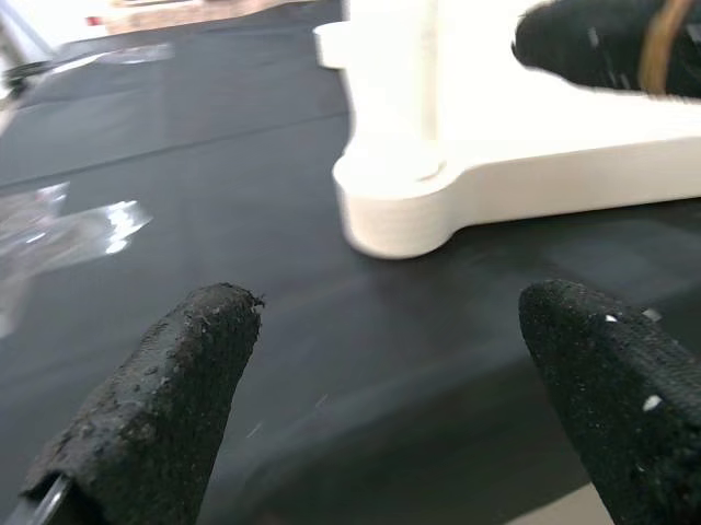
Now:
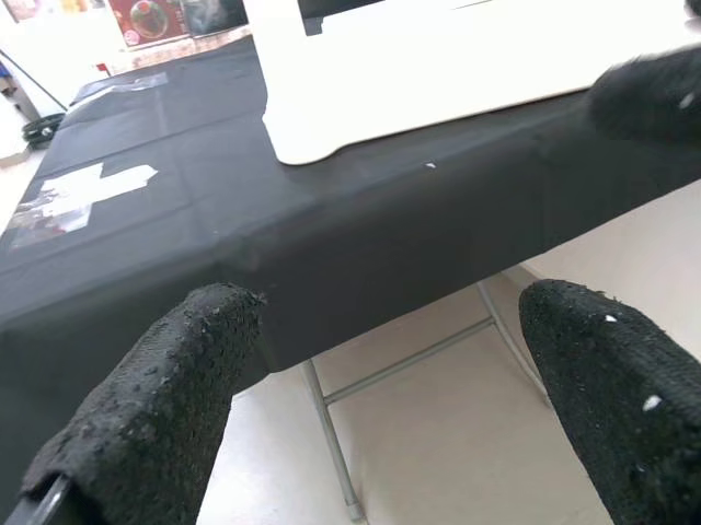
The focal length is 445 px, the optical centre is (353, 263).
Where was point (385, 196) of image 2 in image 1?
hidden
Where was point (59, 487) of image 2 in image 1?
on the gripper
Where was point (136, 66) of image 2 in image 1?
[133, 26]
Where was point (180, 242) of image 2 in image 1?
out of view
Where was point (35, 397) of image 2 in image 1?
out of view
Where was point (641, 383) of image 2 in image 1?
on the gripper
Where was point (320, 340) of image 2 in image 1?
out of view
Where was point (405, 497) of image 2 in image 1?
out of view
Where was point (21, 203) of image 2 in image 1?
out of view
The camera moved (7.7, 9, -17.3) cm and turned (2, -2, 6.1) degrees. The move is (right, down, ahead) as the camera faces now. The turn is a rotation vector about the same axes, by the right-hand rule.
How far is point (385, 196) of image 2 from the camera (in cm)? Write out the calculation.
In image 1: hidden, so can't triangulate
Estimated depth ≈ 29.9 cm
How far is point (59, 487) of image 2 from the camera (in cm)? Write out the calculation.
In image 1: it moves with the camera, so can't triangulate
Estimated depth ≈ 5.2 cm
